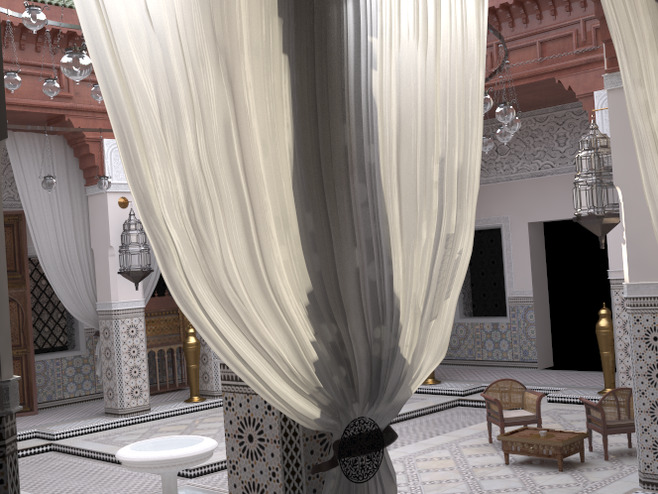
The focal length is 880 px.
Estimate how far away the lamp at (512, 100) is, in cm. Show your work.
Edges: (507, 61), (512, 135)
Physical span ≈ 32.0 cm
Apparent span = sqrt((512 - 507)^2 + (135 - 61)^2) = 74 px
Distance from the camera = focal length * physical span / apparent span = 880 * 32.0 / 74 = 380.5 cm
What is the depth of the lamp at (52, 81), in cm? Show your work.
Edges: (47, 28), (51, 99)
Physical span ≈ 33.1 cm
Apparent span = sqrt((51 - 47)^2 + (99 - 28)^2) = 71 px
Distance from the camera = focal length * physical span / apparent span = 880 * 33.1 / 71 = 410.3 cm
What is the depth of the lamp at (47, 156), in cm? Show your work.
Edges: (44, 132), (52, 189)
Physical span ≈ 31.8 cm
Apparent span = sqrt((52 - 44)^2 + (189 - 132)^2) = 58 px
Distance from the camera = focal length * physical span / apparent span = 880 * 31.8 / 58 = 482.5 cm
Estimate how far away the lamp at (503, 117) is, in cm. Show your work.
Edges: (503, 95), (502, 145)
Physical span ≈ 23.2 cm
Apparent span = sqrt((503 - 502)^2 + (145 - 95)^2) = 50 px
Distance from the camera = focal length * physical span / apparent span = 880 * 23.2 / 50 = 408.3 cm
